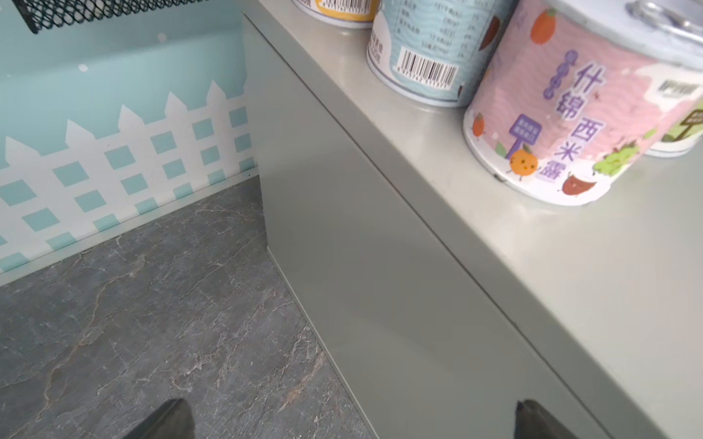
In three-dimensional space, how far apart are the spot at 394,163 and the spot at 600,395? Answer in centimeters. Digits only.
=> 11.4
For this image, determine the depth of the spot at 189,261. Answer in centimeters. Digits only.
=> 48.3
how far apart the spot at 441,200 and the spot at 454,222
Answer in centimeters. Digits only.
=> 1.0
